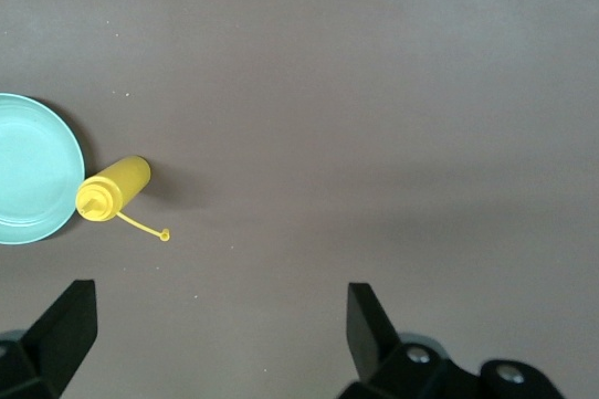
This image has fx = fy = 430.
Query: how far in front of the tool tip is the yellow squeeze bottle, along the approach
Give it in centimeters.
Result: approximately 26.3 centimetres
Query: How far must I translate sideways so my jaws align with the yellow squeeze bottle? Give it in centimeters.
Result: left 13.2 centimetres
